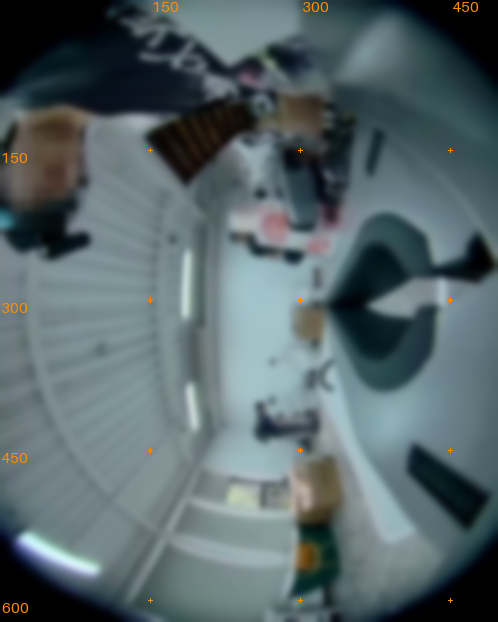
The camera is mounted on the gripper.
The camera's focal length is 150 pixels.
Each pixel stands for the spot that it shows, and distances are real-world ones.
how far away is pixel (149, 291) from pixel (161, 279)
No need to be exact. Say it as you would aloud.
thirty centimetres
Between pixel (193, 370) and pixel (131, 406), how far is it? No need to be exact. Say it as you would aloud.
one hundred sixty-six centimetres
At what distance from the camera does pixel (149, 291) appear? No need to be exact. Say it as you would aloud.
two hundred twenty centimetres
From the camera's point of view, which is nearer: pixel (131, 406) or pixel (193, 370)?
pixel (131, 406)
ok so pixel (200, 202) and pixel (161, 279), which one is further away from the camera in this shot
pixel (200, 202)
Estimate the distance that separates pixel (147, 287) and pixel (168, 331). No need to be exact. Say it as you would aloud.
eighty-five centimetres
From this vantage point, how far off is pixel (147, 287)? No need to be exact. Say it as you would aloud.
two hundred fourteen centimetres
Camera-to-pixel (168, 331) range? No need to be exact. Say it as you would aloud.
two hundred thirty-nine centimetres
